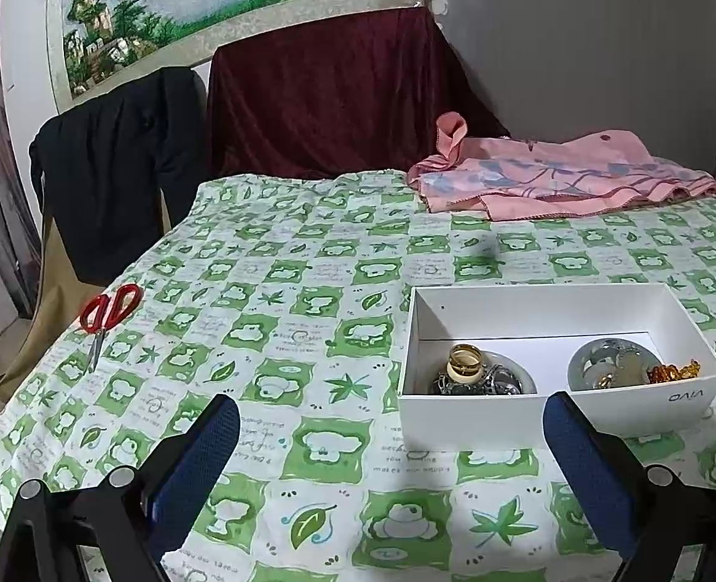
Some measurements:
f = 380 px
Could you estimate how far the white vivo box seen at <625, 405> is from the camera? No need to be exact. 15 cm.
How big is the depth gap between the point at <431, 238> and the point at <306, 300>? No need to be exact. 7 cm.
What is the depth value of the pink cloth seen at <558, 173>? No need to be exact. 46 cm.
how far away is the point at <425, 114> from the camera in this shot
No need to be exact. 55 cm.
what depth is the point at <482, 185> at
No need to be exact. 47 cm.
Please report the distance between the lens and the point at <661, 463>. No need to be exact. 14 cm.
How much distance separates the camera from the point at <245, 410>? No need to be exact. 23 cm.
